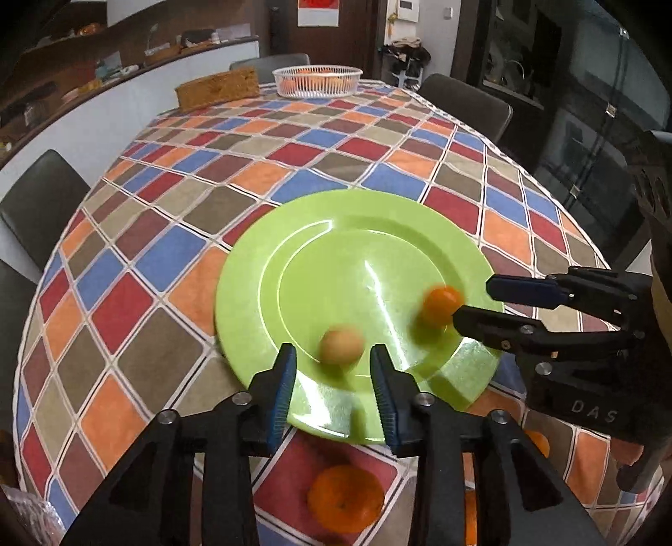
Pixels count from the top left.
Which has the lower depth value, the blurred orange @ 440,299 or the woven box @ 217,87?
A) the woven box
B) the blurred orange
B) the blurred orange
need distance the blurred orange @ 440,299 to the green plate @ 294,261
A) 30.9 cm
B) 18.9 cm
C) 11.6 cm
C) 11.6 cm
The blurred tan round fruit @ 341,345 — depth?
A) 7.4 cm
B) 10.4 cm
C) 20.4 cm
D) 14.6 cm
D) 14.6 cm
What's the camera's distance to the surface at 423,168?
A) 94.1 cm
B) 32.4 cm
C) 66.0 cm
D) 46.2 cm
B) 32.4 cm
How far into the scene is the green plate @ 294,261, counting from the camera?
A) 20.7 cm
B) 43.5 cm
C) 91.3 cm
A) 20.7 cm
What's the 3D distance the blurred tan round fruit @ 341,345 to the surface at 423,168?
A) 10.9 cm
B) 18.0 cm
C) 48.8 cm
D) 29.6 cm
D) 29.6 cm
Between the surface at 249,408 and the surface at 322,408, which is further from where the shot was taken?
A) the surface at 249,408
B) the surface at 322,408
B) the surface at 322,408
